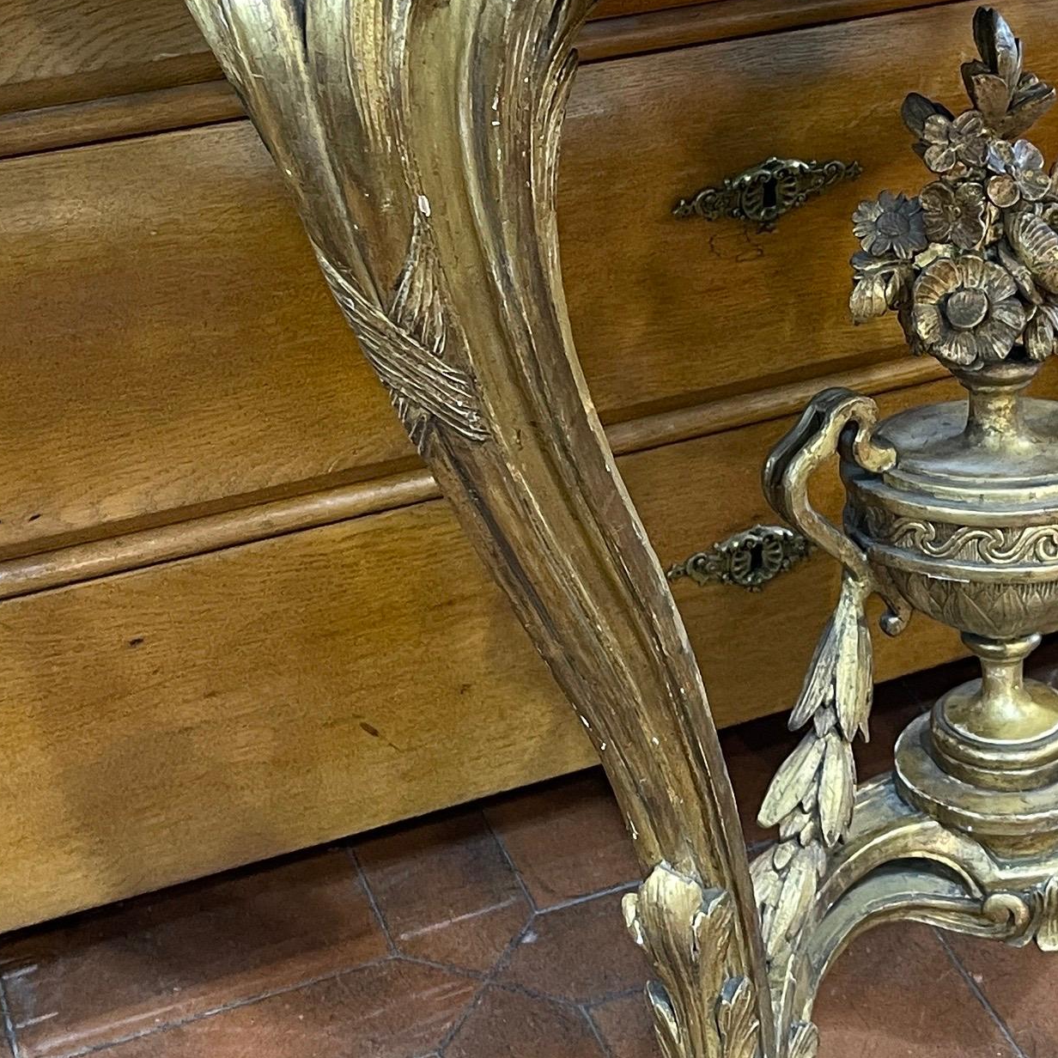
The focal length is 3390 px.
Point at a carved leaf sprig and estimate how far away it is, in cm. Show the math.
Location: (817, 773)
Edge pixels: (776, 962), (862, 577)
Size in the image = sqrt((862 - 776)^2 + (962 - 577)^2) = 394 px
Physical size: about 18.1 cm
Distance from the camera = focal length * physical size / size in the image = 3390 * 18.1 / 394 = 155.7 cm
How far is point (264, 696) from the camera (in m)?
1.65
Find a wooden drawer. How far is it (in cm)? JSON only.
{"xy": [436, 653], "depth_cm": 169.0}
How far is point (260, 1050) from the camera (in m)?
1.70
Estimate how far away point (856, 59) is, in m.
1.63
